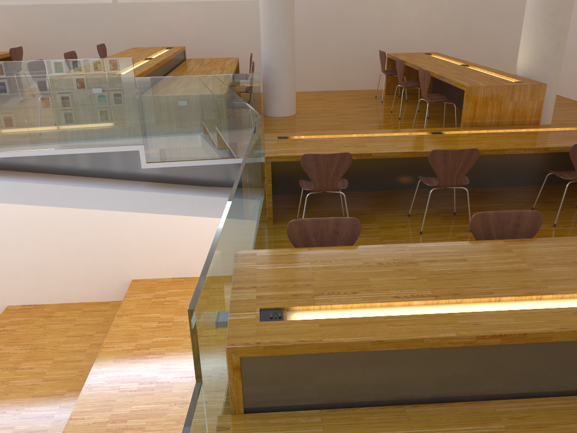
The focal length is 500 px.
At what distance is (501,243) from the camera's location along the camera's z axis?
2497 millimetres

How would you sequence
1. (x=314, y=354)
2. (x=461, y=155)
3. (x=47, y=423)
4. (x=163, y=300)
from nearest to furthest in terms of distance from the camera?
(x=314, y=354) < (x=461, y=155) < (x=47, y=423) < (x=163, y=300)

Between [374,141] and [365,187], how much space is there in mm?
680

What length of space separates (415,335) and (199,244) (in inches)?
300

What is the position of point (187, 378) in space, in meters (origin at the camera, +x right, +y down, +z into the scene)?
(-1.38, 2.23, 6.87)

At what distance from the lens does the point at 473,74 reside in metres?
5.30

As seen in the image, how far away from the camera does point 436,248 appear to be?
246 centimetres

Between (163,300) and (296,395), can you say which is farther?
(163,300)

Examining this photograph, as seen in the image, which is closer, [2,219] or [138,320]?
[138,320]

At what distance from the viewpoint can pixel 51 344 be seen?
27.4 feet

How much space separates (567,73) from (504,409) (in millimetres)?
6838

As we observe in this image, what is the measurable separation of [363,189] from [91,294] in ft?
21.6

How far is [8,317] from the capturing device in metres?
9.08

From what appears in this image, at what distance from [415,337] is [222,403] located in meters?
0.99

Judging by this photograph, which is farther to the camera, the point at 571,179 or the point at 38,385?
the point at 38,385

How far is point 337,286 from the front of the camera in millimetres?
2155

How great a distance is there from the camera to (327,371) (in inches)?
73.6

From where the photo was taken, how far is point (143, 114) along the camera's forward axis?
4.48m

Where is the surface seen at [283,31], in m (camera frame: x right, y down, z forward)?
(-0.06, -2.22, 6.01)

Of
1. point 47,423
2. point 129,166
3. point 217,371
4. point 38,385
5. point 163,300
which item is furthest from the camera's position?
point 163,300

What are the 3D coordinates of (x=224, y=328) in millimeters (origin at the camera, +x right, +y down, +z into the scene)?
(-302, 528, 2361)

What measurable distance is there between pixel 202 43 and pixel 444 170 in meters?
5.26

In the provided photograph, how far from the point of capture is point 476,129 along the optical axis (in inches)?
184
